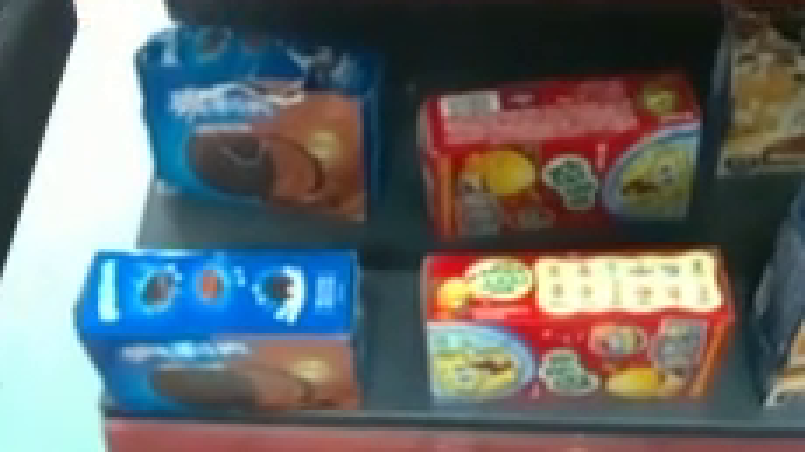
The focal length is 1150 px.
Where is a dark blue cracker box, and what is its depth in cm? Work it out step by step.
Position in the image: (222, 334)
Endpoints: (78, 332), (358, 332)
Apparent size = 358 - 78 = 280 px
Actual size ~ 12.7 cm
Distance from the camera = focal length * actual size / apparent size = 1150 * 12.7 / 280 = 52.2 cm
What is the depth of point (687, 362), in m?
0.540
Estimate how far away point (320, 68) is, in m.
0.588
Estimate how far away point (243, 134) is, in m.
0.603
